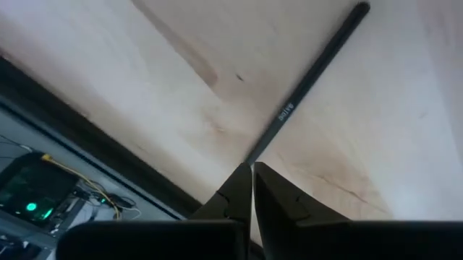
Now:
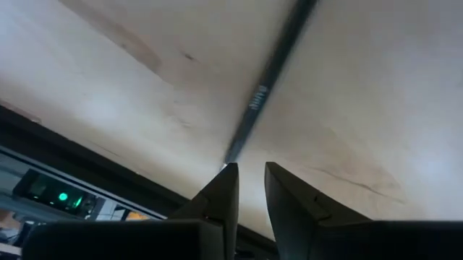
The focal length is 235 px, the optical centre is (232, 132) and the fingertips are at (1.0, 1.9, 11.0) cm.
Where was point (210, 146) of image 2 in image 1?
[233, 149]
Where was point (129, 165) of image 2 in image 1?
[155, 164]
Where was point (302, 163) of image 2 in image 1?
[307, 170]
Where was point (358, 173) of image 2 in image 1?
[348, 181]
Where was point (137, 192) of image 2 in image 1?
[163, 192]
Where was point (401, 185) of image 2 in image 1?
[381, 194]
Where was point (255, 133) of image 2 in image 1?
[274, 141]
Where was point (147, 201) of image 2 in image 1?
[172, 202]
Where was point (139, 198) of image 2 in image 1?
[165, 199]
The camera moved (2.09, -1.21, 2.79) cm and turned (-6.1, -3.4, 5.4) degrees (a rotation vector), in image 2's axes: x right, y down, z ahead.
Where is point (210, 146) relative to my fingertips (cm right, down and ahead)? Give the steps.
In image 1: (233, 149)
Lens distortion: small
With the camera's turn undone = (233, 149) rotated by (6.1, 3.4, -5.4) degrees = (247, 123)
Shift in x = 247 - 210 = 37 px
Pixels from centre = 247 - 232 = 15 px
Depth = (focal length * move right - pixels from centre * move ahead) / shift = (235 * 2.09 - 15 * 2.79) / 37 = (491.15 - 41.85) / 37 = 449.3 / 37 = 12.1 cm
Right of the camera = (x - centre x) * depth / focal length = (210 - 232) * 12.1 / 235 = -1.1 cm
Down from the camera = (y - centre y) * depth / focal length = (146 - 132) * 12.1 / 235 = 0.7 cm
Offset = (right, down, depth) - fingertips = (-1.1, 0.7, 12.1) - (1.0, 1.9, 11.0) = (-2.1, -1.2, 1.1) cm
Between the fingers? maybe
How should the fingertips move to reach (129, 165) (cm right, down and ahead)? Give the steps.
In image 1: (155, 164)
Lens distortion: small
With the camera's turn undone = (155, 164) rotated by (6.1, 3.4, -5.4) degrees = (173, 145)
Shift in x = 173 - 129 = 44 px
Pixels from centre = 173 - 232 = -59 px
Depth = (focal length * move right - pixels from centre * move ahead) / shift = (235 * 2.09 - (-59) * 2.79) / 44 = (491.15 - (-164.61)) / 44 = 655.76 / 44 = 14.9 cm
Right of the camera = (x - centre x) * depth / focal length = (129 - 232) * 14.9 / 235 = -6.5 cm
Down from the camera = (y - centre y) * depth / focal length = (165 - 132) * 14.9 / 235 = 2.1 cm
Offset = (right, down, depth) - fingertips = (-6.5, 2.1, 14.9) - (1.0, 1.9, 11.0) = (-7.5, 0.2, 3.9) cm
Between the fingers? no
